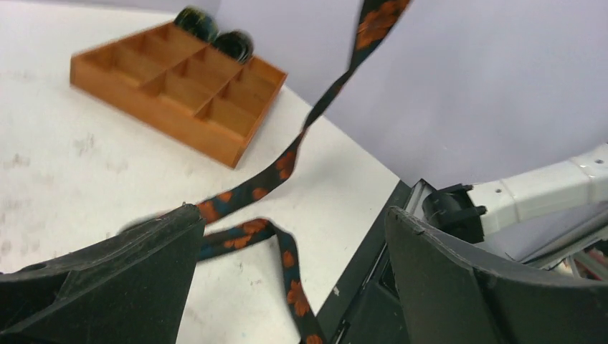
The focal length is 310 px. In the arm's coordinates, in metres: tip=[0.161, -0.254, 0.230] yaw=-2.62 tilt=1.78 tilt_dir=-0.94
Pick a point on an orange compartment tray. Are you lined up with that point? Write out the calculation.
Orange compartment tray: at (158, 107)
Going straight down, the gripper lands: below the picture
Gap right in the picture ≈ -0.140 m
Gap up in the picture ≈ 0.296 m
Picture right, in the arm's axes = (cos(yaw), sin(yaw)) = (cos(-2.62), sin(-2.62)) = (-0.867, -0.498)
Picture up, in the arm's axes = (-sin(yaw), cos(yaw)) = (0.498, -0.867)
Move = gap right · picture right + gap up · picture up = -0.140 · (-0.867, -0.498) + 0.296 · (0.498, -0.867) = (0.269, -0.187) m
Goal = tip + move = (0.161, -0.254) + (0.269, -0.187) = (0.430, -0.441) m
Length of the move = √(0.269² + (-0.187)²) = 0.328 m
Lined up (within 0.02 m)? 0.328 ≥ 0.02, so no
